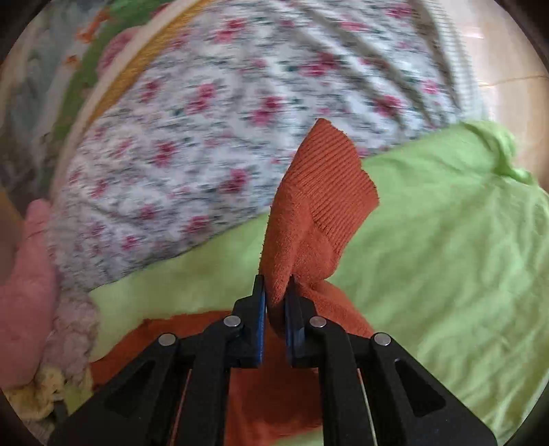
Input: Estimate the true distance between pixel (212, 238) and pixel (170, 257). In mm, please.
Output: About 117mm.
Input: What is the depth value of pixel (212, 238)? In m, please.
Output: About 0.369m.
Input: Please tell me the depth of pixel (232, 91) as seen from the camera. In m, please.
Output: About 0.242m.
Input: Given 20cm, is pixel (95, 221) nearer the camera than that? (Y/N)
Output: N.
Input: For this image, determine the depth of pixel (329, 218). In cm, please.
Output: About 13.1cm.
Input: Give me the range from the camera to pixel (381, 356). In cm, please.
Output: About 5.6cm.
